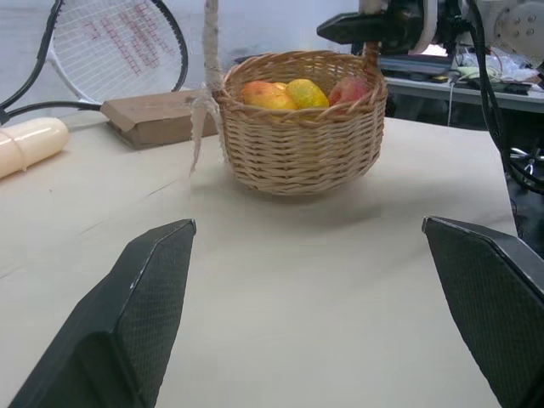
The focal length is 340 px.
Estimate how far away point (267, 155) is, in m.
0.333
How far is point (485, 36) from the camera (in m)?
0.325
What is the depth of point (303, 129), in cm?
31.0
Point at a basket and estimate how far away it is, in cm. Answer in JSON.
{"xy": [307, 150], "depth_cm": 32.4}
